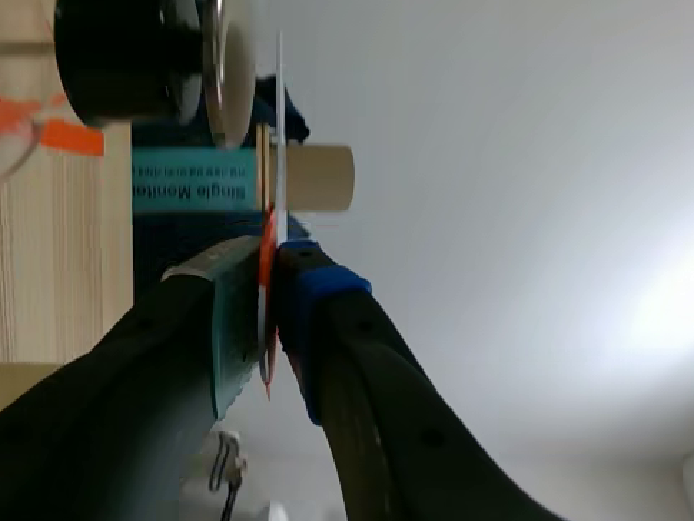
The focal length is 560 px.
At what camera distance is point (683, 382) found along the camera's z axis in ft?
6.107

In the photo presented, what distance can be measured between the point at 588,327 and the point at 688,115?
2.400 feet

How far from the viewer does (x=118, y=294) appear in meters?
0.467

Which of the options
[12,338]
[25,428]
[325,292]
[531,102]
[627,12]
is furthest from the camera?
[531,102]

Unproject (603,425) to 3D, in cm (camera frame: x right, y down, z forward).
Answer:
(96.0, 62.0, 214.2)

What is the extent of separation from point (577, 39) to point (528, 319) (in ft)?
2.821

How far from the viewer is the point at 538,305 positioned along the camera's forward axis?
1.547 metres

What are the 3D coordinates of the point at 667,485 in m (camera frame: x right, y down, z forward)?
(1.337, 0.941, 2.391)

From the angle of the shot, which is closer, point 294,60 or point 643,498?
point 294,60

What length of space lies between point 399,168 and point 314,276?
1.090m

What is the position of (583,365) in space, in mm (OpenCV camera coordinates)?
(743, 331, 1795)

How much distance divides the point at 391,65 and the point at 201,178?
1.749 feet

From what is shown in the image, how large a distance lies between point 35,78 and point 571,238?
1336 mm

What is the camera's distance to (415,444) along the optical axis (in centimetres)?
6.6

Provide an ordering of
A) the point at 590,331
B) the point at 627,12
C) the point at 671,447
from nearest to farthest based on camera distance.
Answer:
the point at 627,12, the point at 590,331, the point at 671,447

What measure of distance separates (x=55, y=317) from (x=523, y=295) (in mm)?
1330

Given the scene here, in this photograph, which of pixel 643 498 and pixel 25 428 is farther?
pixel 643 498

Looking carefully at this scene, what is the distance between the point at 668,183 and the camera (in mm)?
1187

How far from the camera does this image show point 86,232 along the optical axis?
0.402 m

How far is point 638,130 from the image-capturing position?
1087 millimetres

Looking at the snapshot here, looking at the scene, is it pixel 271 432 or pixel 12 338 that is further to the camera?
pixel 271 432

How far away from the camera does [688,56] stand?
96.7 centimetres

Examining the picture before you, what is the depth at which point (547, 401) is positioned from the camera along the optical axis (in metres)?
1.998
